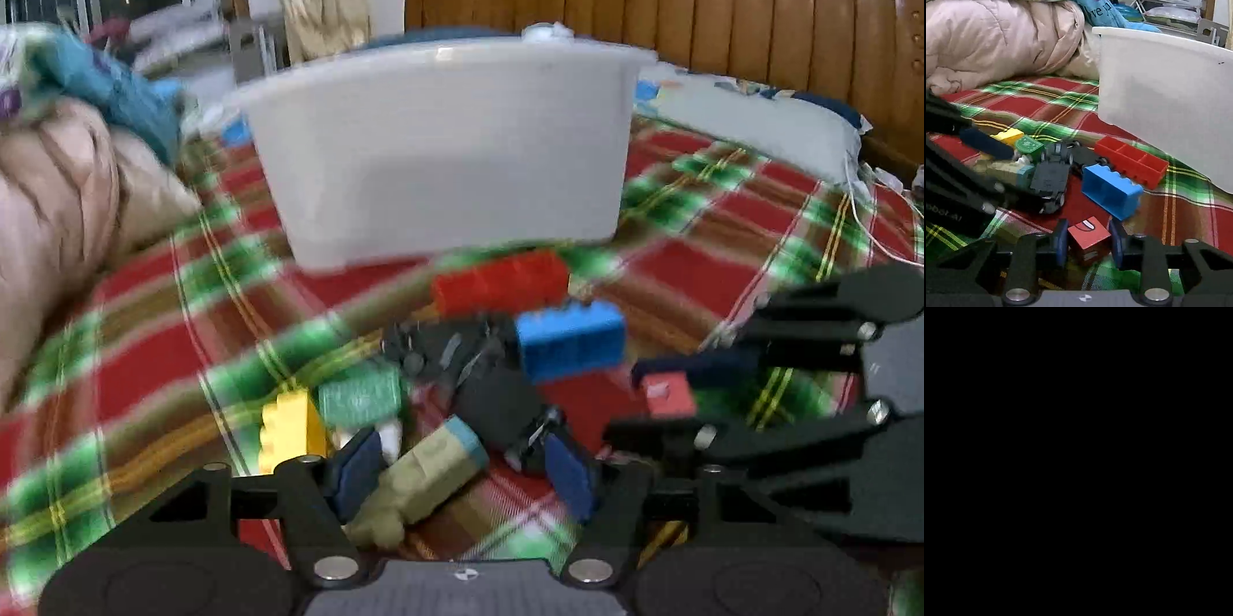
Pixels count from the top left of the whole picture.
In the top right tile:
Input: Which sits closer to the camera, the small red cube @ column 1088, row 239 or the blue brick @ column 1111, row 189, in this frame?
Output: small red cube
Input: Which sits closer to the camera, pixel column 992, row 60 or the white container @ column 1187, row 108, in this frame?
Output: white container @ column 1187, row 108
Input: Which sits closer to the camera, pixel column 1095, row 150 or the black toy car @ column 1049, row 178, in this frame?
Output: black toy car @ column 1049, row 178
